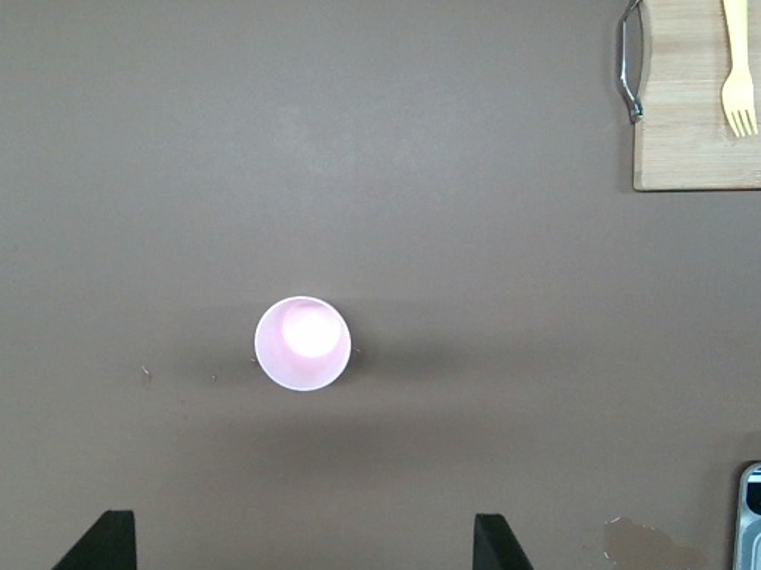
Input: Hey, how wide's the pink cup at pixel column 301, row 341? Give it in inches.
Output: approximately 3.3 inches
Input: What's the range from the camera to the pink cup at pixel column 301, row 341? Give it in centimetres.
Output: approximately 52.8 centimetres
